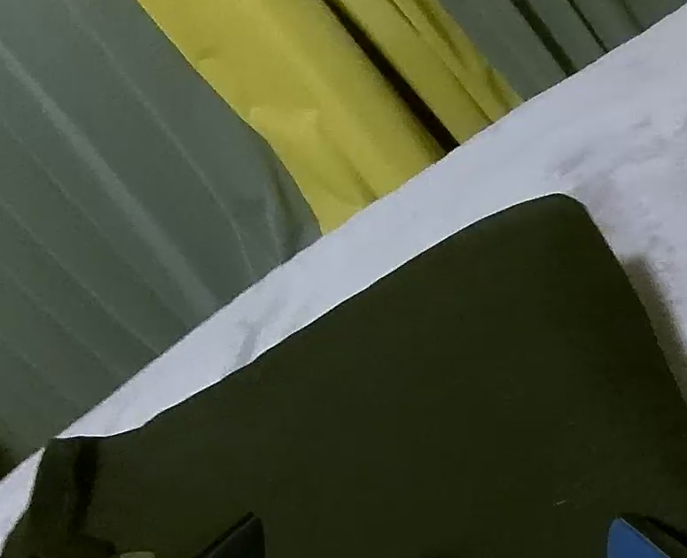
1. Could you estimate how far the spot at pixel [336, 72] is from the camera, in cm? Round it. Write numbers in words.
ninety-seven centimetres
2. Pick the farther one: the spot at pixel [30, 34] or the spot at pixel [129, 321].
the spot at pixel [129, 321]
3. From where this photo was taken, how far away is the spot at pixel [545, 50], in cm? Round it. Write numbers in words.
one hundred one centimetres
